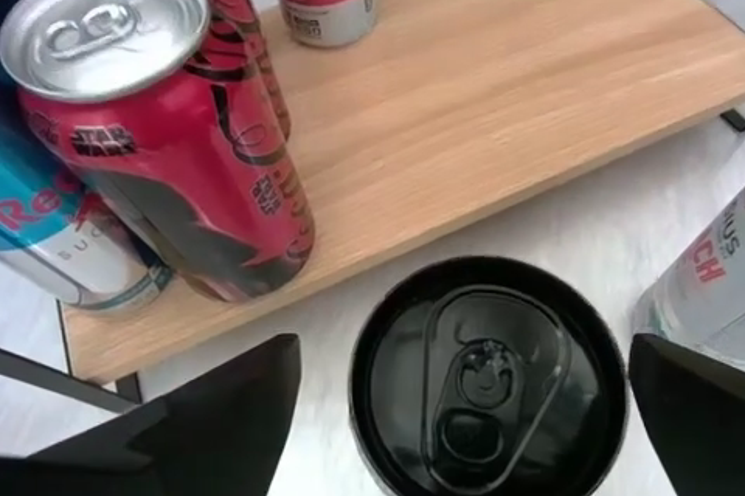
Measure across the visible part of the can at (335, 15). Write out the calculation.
True size ≈ 5.3 cm
Endpoints: (283, 15), (376, 15)
Size in pixels = 376 − 283 = 93 px
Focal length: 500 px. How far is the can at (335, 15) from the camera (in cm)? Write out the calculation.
Depth = focal length × true size ÷ size in pixels = 500 × 5.3 ÷ 93 = 28.5 cm
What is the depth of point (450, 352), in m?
0.13
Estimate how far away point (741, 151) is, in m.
0.31
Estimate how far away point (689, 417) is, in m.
0.09
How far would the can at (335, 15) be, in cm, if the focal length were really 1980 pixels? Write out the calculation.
Depth = focal length × true size ÷ size in pixels = 1980 × 5.3 ÷ 93 = 112.8 cm
